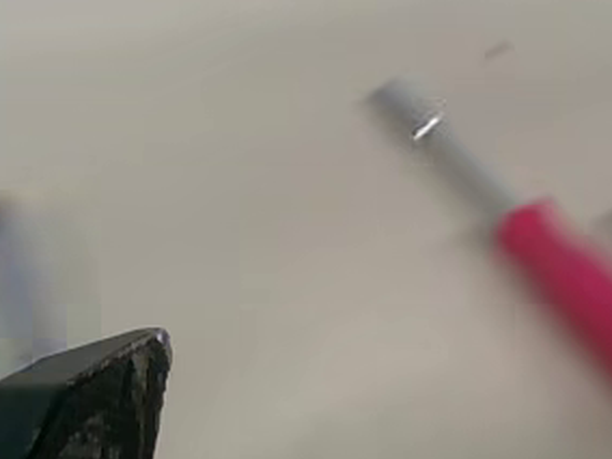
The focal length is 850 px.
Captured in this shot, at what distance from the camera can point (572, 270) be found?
236 millimetres

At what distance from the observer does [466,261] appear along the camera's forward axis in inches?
9.68

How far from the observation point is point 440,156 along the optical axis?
0.286 metres

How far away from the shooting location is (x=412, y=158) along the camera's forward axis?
284 millimetres

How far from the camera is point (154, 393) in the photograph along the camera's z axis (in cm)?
10.1

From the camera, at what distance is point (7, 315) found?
21.0 cm

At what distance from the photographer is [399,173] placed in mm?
277

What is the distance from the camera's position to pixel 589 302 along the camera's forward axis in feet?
0.747
